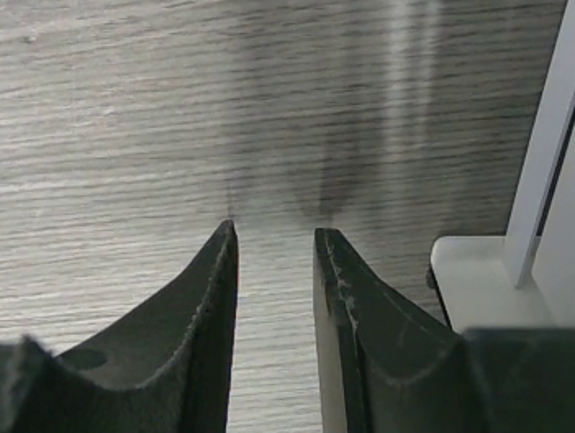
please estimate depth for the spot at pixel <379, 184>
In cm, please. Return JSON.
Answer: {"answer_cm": 15.0}
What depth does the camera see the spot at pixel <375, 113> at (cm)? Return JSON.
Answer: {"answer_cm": 13.9}
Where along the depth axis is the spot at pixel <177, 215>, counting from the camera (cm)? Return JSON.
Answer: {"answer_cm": 15.3}
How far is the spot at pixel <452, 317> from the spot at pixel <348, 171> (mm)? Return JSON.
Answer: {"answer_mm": 41}
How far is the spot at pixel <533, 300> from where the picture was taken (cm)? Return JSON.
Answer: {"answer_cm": 15.0}
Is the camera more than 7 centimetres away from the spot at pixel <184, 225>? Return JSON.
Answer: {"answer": true}
